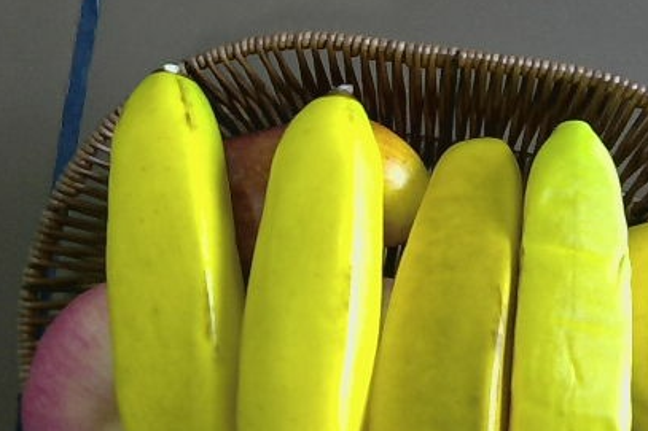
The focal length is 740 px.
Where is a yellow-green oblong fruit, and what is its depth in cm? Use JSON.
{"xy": [437, 415], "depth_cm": 20.8}
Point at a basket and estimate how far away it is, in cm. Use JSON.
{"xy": [437, 94], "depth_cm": 29.7}
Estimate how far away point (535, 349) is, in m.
0.212
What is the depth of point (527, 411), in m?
0.205
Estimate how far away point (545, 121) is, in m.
0.293
